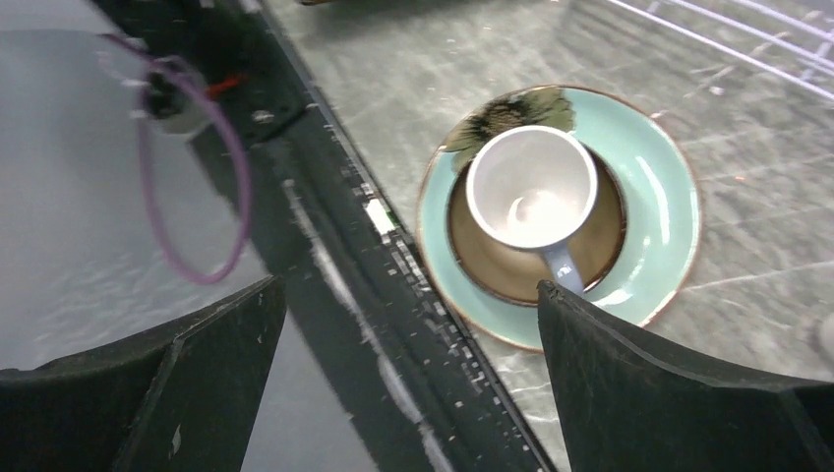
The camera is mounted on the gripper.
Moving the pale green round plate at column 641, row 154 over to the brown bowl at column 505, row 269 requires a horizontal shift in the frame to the left.
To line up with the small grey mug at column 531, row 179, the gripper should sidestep right.
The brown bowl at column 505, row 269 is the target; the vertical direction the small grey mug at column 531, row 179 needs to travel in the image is down.
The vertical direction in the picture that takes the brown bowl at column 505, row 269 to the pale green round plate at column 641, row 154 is up.
